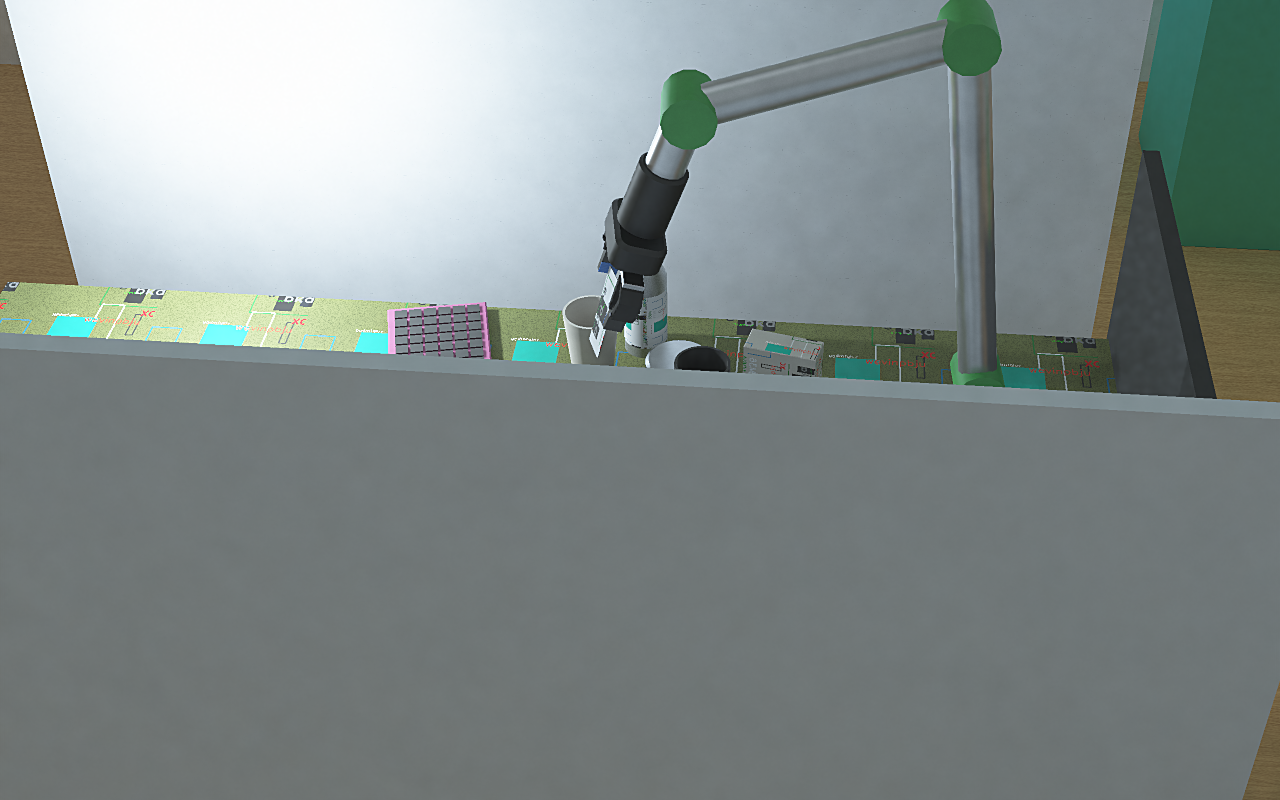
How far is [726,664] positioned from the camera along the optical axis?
60.70 inches

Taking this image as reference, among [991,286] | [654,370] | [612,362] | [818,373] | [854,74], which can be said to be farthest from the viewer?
[612,362]

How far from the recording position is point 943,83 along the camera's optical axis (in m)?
2.324

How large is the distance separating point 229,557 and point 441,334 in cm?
80.4

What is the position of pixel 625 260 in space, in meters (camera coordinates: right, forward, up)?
(-0.014, 1.767, 0.138)

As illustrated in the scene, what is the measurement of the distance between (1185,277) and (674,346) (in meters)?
0.632

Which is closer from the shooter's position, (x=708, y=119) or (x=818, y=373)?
(x=708, y=119)

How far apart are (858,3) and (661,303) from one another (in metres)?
0.460

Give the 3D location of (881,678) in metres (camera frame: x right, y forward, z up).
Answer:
(0.208, 1.532, -0.240)

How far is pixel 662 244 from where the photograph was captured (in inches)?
70.00

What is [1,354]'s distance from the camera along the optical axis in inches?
55.27

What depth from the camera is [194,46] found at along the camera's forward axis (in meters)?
2.406

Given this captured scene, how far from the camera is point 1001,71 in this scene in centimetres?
230.4

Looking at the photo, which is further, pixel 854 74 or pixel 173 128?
pixel 173 128

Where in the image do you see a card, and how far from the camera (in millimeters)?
[602, 312], 1875 millimeters

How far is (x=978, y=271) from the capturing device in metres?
1.799

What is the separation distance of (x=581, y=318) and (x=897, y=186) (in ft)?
1.673

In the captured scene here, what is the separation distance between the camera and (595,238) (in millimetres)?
2536
